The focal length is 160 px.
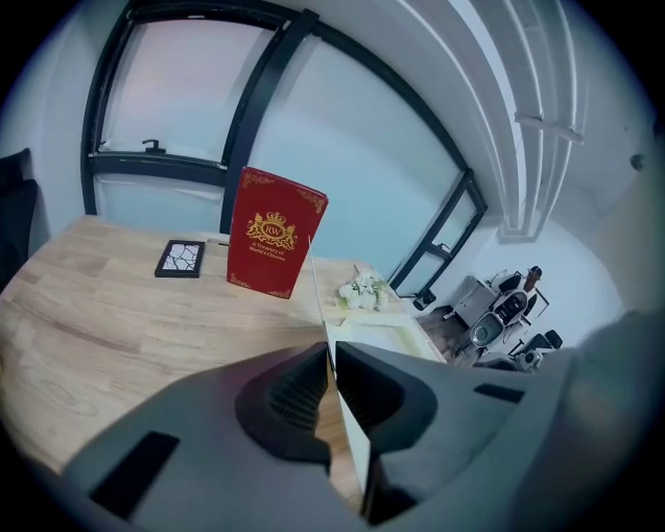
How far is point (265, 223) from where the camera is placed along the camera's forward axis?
0.293m

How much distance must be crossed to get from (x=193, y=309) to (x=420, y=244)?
1738 mm

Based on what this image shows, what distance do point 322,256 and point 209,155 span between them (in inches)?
36.11

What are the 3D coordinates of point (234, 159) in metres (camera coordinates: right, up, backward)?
(-0.422, 0.465, -0.541)

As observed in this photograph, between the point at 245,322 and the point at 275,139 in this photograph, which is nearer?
the point at 245,322

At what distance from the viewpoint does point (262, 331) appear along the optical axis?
30.1cm

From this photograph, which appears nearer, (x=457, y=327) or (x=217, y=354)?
(x=217, y=354)

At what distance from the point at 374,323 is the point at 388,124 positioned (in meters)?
1.071

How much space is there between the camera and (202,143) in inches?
18.92

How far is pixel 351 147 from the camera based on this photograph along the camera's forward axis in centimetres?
76.0

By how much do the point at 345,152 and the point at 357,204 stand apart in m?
0.341

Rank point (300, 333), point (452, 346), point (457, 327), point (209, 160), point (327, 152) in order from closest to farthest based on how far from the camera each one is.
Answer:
point (300, 333), point (209, 160), point (327, 152), point (452, 346), point (457, 327)

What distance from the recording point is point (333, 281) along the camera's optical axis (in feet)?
1.840

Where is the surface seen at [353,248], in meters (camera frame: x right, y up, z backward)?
(0.165, 0.136, -1.237)

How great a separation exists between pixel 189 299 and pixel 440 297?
8.591 feet

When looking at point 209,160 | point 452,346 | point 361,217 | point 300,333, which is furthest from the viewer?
point 452,346

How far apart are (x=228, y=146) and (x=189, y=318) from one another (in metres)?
0.695

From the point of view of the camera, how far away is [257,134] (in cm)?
57.2

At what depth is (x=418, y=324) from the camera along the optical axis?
559 mm

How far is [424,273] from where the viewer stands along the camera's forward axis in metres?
1.972

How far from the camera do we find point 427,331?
1835 mm

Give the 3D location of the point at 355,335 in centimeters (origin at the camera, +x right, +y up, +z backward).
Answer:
(6.1, -18.3, -39.4)
